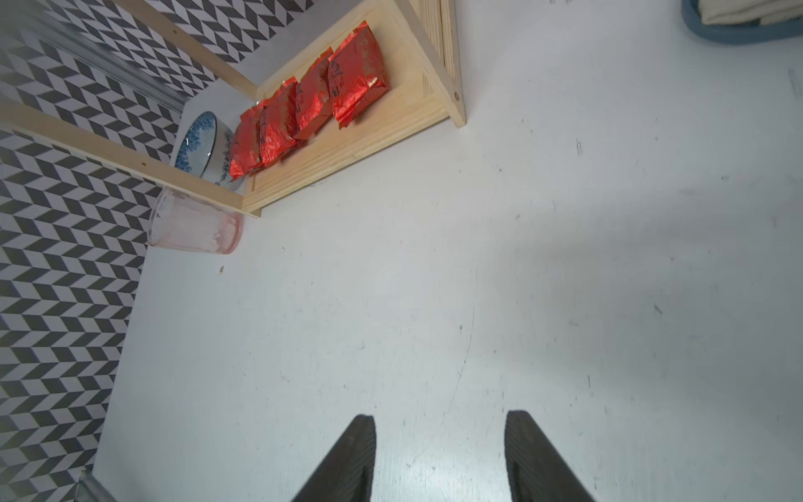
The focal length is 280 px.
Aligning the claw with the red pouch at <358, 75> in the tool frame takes 2.2 inches to the left and 4.5 inches up.
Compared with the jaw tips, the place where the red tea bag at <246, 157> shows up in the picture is higher.
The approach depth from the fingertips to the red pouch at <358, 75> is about 9.0 inches.
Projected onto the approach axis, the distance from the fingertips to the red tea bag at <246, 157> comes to 11.8 inches.
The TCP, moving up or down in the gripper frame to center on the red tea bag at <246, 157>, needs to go 1.6 inches up.
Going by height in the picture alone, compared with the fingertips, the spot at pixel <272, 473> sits lower.
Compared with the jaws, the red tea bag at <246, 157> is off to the left.
